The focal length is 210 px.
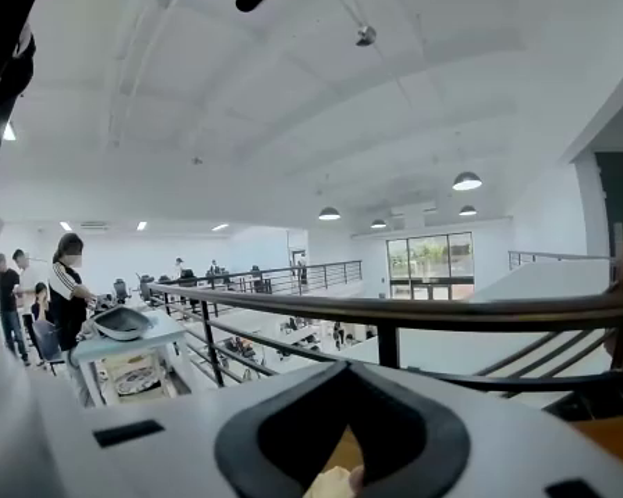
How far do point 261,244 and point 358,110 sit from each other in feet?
15.67

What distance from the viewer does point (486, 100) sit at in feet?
7.47

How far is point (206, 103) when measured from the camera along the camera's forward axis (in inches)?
107.46

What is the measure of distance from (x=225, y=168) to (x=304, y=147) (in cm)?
171.6

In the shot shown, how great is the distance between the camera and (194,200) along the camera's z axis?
3.95 meters

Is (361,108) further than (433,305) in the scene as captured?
Yes

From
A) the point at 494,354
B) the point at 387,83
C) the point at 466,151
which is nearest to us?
the point at 494,354

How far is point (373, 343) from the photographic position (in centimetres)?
214.6

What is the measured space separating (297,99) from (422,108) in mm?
2030

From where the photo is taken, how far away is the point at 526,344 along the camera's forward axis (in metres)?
1.05

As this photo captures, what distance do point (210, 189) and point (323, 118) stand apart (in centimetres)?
257.4

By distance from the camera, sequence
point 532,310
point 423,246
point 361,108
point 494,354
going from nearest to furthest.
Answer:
1. point 532,310
2. point 494,354
3. point 361,108
4. point 423,246

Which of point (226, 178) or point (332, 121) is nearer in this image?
point (332, 121)

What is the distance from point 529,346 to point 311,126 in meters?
4.34

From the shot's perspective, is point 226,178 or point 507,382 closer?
point 507,382

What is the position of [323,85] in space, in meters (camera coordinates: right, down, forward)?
(0.087, -2.342, 2.624)

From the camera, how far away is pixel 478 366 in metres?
1.30

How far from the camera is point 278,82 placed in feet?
8.40

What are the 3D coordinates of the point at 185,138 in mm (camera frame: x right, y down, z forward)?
(-2306, -1970, 3398)

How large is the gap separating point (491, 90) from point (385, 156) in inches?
101.12

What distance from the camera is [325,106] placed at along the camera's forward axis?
305.2cm

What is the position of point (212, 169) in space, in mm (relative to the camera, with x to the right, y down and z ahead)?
(-2049, -1616, 4161)

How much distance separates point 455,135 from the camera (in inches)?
130.19
